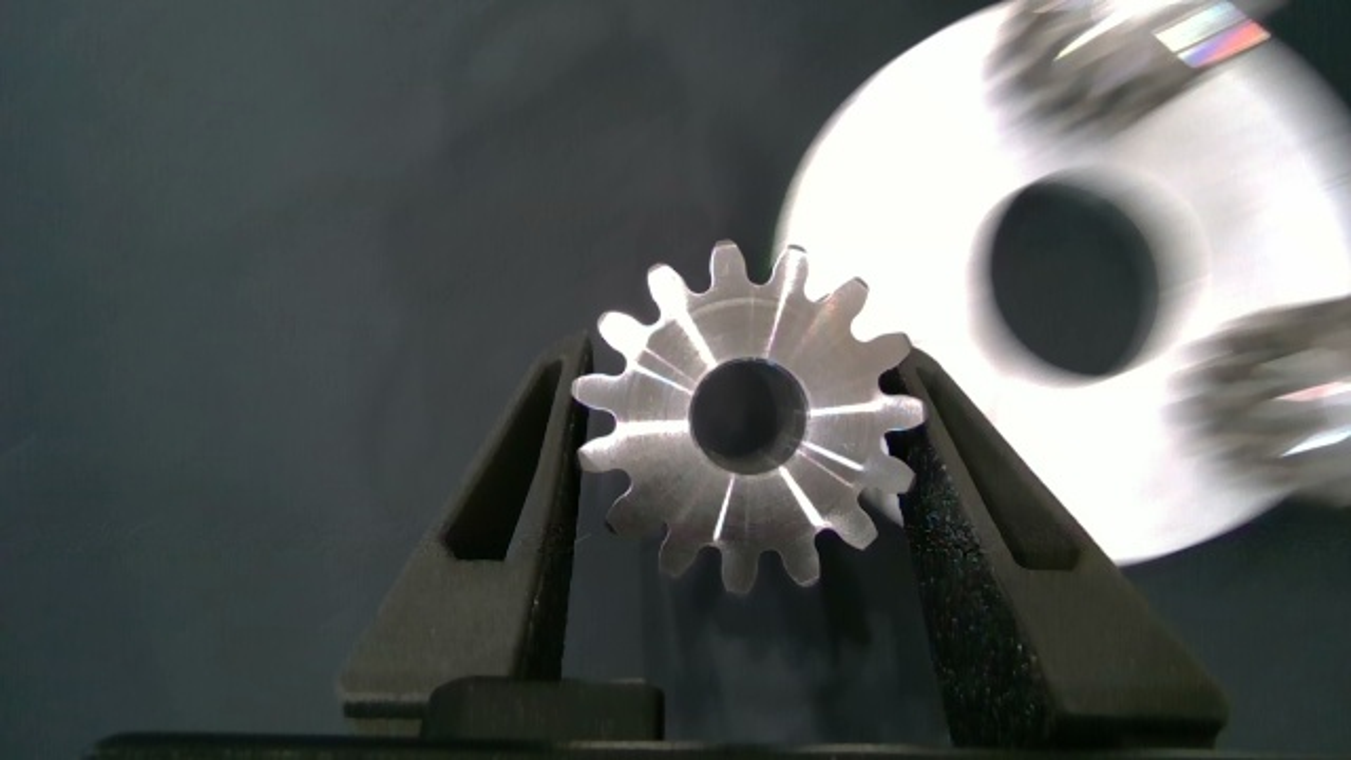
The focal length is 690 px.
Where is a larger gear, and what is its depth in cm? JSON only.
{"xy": [756, 476], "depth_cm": 9.3}
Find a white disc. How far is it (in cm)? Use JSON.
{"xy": [1221, 172], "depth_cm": 16.8}
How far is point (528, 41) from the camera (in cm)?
18.2
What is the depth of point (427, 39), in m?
0.183
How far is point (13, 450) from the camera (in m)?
0.181
